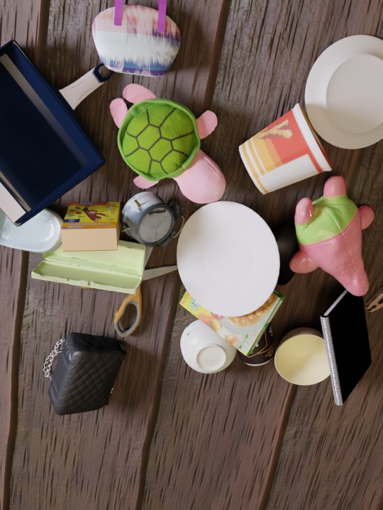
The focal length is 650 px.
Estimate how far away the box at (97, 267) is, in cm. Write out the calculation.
Edge pixels: (43, 255), (143, 271)
True span ≈ 18.0 cm
Span in pixels = √((143 − 43)² + (271 − 255)²) = 101 px
Distance = focal length × true span ÷ span in pixels = 650 × 18.0 ÷ 101 = 115.8 cm
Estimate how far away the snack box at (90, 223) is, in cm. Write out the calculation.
Edge pixels: (61, 226), (120, 226)
True span ≈ 10.1 cm
Span in pixels = 120 − 61 = 59 px
Distance = focal length × true span ÷ span in pixels = 650 × 10.1 ÷ 59 = 111.3 cm
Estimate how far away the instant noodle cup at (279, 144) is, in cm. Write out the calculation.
Edge pixels: (249, 177), (319, 139)
True span ≈ 13.4 cm
Span in pixels = √((319 − 249)² + (177 − 139)²) = 80 px
Distance = focal length × true span ÷ span in pixels = 650 × 13.4 ÷ 80 = 108.9 cm
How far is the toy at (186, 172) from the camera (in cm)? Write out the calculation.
Edge pixels: (141, 85), (141, 188)
True span ≈ 17.3 cm
Span in pixels = 188 − 85 = 103 px
Distance = focal length × true span ÷ span in pixels = 650 × 17.3 ÷ 103 = 109.2 cm
